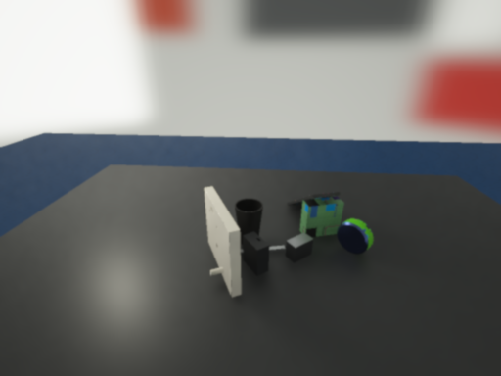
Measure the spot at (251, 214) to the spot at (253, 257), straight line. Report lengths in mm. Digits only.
105
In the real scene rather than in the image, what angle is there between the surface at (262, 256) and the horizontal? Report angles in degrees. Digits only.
90
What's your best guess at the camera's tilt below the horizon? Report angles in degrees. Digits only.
26
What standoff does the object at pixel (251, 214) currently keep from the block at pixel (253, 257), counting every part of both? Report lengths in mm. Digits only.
31
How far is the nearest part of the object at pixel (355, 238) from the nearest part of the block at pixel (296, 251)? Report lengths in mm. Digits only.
78
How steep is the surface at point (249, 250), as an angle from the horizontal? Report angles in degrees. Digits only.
89
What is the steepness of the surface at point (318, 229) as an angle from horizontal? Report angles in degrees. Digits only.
90
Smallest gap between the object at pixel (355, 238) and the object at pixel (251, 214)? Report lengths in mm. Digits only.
201
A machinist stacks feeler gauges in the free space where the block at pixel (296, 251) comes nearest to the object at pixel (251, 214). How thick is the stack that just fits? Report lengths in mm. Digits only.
81
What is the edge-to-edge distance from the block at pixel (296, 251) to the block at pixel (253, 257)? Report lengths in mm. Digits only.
67
